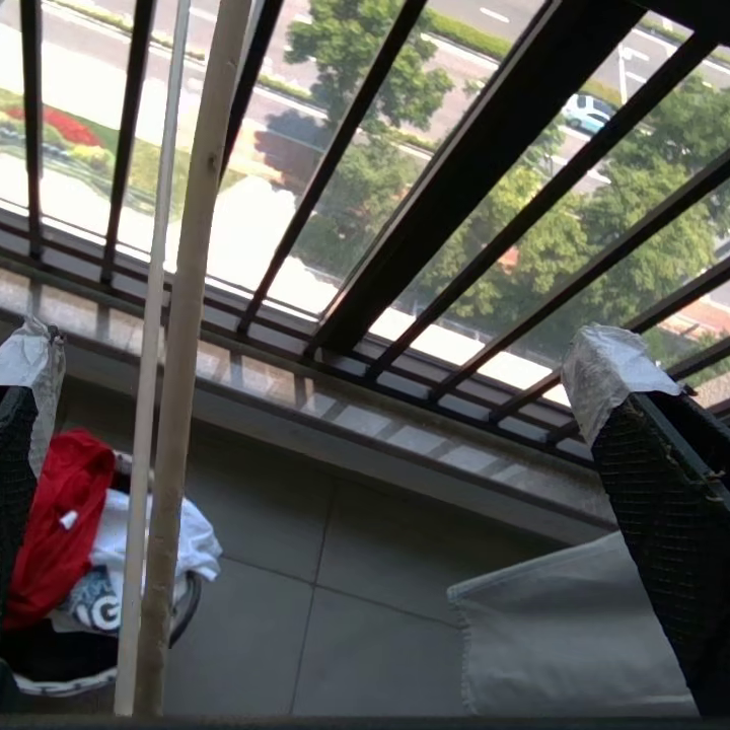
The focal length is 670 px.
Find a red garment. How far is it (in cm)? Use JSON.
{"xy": [52, 564], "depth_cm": 85.0}
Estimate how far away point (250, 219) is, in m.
0.979
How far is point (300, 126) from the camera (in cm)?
80.0
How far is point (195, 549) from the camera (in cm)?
93.6
